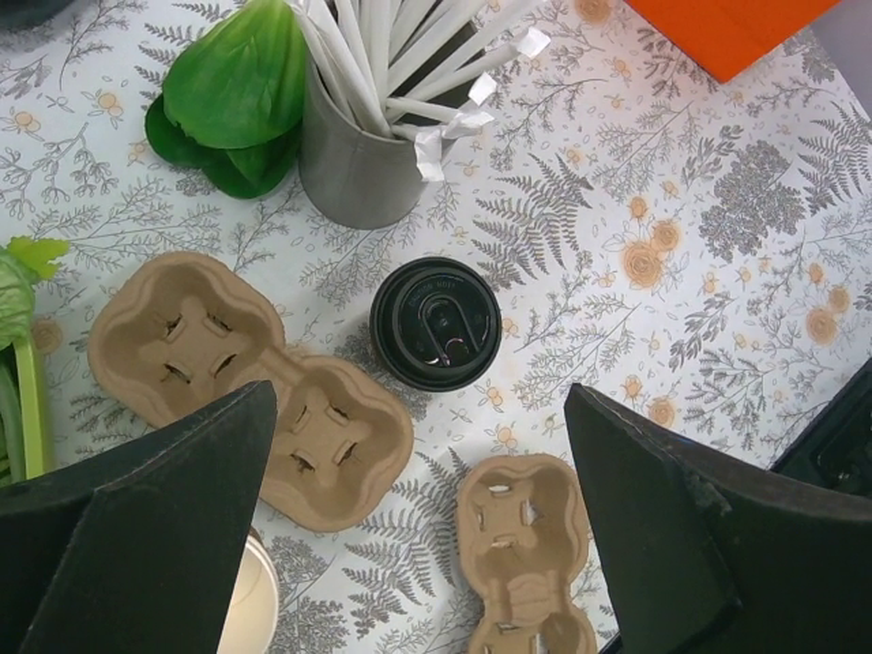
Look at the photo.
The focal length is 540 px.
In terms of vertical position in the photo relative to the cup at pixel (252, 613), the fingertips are further up.
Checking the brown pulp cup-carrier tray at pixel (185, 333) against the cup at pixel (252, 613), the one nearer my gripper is the cup.
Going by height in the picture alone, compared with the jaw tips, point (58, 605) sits lower.
